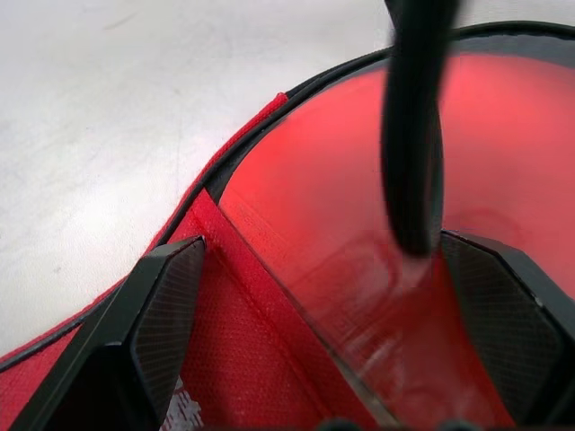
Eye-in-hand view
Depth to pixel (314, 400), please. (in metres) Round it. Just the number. 0.08
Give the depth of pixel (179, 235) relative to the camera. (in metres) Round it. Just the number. 0.11
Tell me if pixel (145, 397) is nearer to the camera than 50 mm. No
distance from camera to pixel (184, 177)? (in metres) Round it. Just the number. 0.14
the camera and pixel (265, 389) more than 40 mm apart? Yes
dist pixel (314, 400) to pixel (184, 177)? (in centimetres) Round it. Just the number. 9
